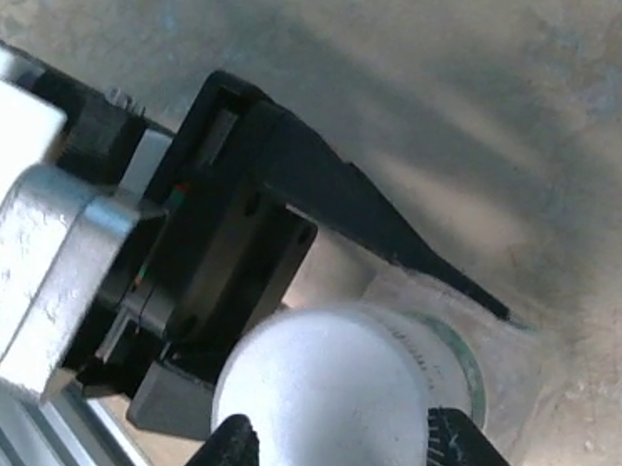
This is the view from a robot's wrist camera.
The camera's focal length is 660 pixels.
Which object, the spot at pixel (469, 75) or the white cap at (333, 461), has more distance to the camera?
the spot at pixel (469, 75)
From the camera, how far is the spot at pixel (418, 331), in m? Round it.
around 0.11 m
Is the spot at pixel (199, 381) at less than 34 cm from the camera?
yes
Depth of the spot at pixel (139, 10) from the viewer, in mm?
around 360 mm
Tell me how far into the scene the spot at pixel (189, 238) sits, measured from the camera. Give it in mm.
around 178 mm
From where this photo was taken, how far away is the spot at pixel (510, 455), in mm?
around 245 mm
